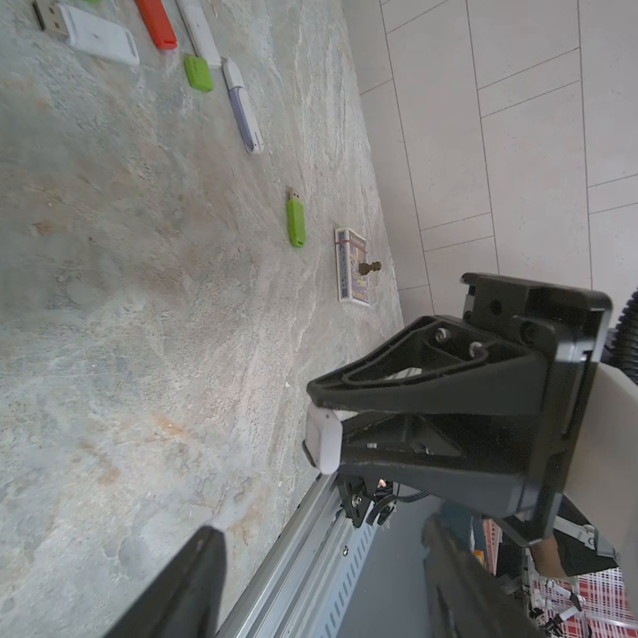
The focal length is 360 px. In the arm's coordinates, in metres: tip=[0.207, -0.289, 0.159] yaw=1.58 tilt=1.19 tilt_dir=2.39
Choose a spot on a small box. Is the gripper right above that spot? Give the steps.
Small box: pixel (351, 265)
Where the gripper would land: (57, 497)
Error right in the picture ≈ 0.273 m
Error up in the picture ≈ 0.218 m
Picture right, in the arm's axes = (cos(yaw), sin(yaw)) = (cos(1.58), sin(1.58)) = (-0.009, 1.000)
Picture up, in the arm's axes = (-sin(yaw), cos(yaw)) = (-1.000, -0.009)
Move = error right · picture right + error up · picture up = 0.273 · (-0.009, 1.000) + 0.218 · (-1.000, -0.009) = (-0.220, 0.271) m
Target = tip + move = (0.207, -0.289) + (-0.220, 0.271) = (-0.013, -0.018) m
Length of the move = √((-0.220)² + 0.271²) = 0.349 m
Lined up (within 0.02 m)? 0.349 ≥ 0.02, so no
